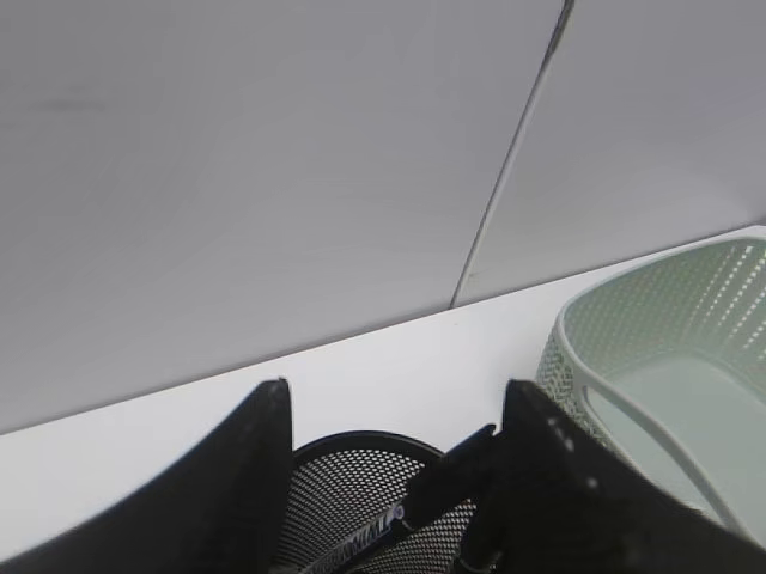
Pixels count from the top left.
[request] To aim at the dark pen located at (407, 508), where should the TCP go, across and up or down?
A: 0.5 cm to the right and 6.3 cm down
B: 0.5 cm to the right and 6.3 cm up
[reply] A: 0.5 cm to the right and 6.3 cm down
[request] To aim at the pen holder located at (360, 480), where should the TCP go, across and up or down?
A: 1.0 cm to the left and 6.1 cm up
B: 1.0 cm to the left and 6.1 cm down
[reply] B: 1.0 cm to the left and 6.1 cm down
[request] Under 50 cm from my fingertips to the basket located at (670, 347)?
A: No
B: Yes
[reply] B: Yes
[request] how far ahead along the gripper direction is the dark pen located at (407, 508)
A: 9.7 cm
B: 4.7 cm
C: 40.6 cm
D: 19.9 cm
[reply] B: 4.7 cm
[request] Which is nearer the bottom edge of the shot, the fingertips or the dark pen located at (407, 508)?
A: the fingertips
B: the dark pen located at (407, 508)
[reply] B: the dark pen located at (407, 508)
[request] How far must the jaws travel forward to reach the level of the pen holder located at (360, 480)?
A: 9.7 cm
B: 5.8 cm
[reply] B: 5.8 cm
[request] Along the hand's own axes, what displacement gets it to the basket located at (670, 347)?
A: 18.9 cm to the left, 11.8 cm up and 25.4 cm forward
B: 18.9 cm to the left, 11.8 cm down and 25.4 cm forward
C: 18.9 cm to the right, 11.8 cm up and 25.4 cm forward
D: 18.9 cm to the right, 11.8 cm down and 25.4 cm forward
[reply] D: 18.9 cm to the right, 11.8 cm down and 25.4 cm forward
